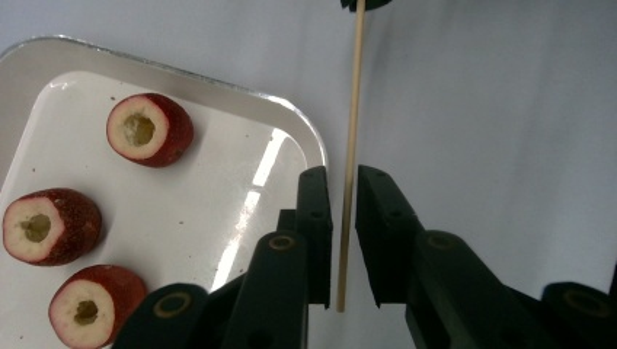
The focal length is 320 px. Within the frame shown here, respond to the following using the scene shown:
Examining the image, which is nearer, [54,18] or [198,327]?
[198,327]

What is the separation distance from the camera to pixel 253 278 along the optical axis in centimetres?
5.9

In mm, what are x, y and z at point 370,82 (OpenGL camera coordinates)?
(27, 41, -141)

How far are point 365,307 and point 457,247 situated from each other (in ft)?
0.265

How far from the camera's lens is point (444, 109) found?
0.138 metres

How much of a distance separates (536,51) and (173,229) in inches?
6.94

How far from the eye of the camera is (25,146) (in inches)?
5.72

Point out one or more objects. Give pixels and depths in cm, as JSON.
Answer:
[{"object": "tray", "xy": [44, 66], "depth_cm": 14.1}]

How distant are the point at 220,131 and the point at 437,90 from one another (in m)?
0.097

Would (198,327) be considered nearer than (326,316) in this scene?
Yes

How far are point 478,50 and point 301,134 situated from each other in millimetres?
87

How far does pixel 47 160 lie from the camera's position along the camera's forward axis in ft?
0.473

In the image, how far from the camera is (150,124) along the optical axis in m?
0.128

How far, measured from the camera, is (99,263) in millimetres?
139

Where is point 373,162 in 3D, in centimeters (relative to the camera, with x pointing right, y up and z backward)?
(2.8, 0.5, -13.8)

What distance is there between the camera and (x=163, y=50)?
0.148 m

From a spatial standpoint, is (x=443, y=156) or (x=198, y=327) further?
(x=443, y=156)

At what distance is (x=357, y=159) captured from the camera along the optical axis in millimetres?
138
